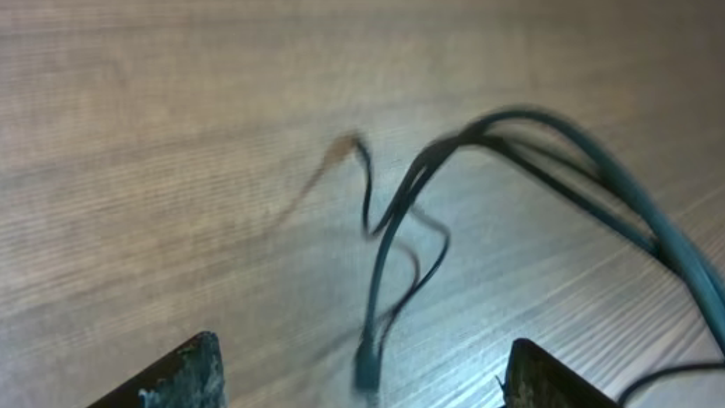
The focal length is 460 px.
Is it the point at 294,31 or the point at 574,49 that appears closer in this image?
the point at 294,31

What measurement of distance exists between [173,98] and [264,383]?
0.157m

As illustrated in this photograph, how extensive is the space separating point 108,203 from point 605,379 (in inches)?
16.27

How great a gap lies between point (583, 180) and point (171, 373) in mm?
404

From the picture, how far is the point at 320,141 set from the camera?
272mm

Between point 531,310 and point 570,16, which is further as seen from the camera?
point 570,16

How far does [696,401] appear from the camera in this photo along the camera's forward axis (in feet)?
1.567

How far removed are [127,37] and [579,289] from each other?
1.242 feet

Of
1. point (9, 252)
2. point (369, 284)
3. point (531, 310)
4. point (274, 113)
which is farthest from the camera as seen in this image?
point (531, 310)

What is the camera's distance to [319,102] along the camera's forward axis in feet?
0.897

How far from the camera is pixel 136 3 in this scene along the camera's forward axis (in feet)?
0.742

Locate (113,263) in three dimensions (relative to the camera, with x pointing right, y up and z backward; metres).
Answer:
(-0.116, -0.028, -0.212)

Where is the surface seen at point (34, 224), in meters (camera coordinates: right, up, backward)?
(-0.143, -0.009, -0.198)

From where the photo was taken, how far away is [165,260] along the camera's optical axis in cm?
22.4

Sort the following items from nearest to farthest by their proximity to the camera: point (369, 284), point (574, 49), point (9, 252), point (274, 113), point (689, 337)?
point (9, 252)
point (274, 113)
point (369, 284)
point (574, 49)
point (689, 337)

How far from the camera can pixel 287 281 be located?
10.00 inches

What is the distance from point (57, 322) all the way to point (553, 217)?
13.62 inches

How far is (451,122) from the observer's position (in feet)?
1.073

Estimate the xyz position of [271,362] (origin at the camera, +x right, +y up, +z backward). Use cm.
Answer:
(-4.9, -8.6, -24.7)

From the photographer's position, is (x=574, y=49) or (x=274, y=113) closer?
(x=274, y=113)

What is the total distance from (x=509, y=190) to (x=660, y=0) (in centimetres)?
35.2

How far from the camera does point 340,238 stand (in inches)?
10.76

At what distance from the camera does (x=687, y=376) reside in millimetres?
472
